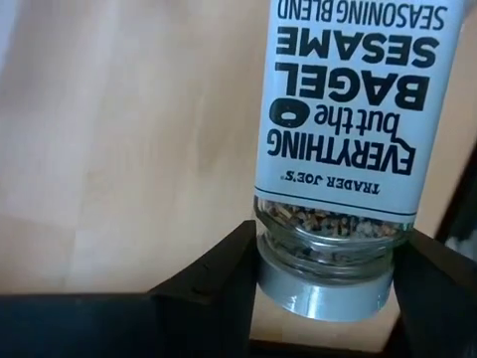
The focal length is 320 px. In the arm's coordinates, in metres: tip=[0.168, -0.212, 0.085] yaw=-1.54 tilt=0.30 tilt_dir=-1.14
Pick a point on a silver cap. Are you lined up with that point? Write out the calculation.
Silver cap: pixel (324, 296)
Going straight down, the gripper lands at: (314, 238)
Offset right in the image ≈ -0.006 m, ignoring height (the point only appears right of the landing spot because of the viewpoint)
Offset up in the image ≈ -0.006 m
Image right, in the arm's axes = (cos(yaw), sin(yaw)) = (cos(-1.54), sin(-1.54)) = (0.031, -1.000)
Image up, in the arm's axes = (-sin(yaw), cos(yaw)) = (1.000, 0.031)
Move = offset right · image right + offset up · image up = -0.006 · (0.031, -1.000) + (-0.006) · (1.000, 0.031) = (-0.006, 0.006) m
Target = tip + move = (0.168, -0.212) + (-0.006, 0.006) = (0.162, -0.206) m
Length of the move = √((-0.006)² + 0.006²) = 0.008 m
Lined up (within 0.02 m)? 0.008 < 0.02, so yes
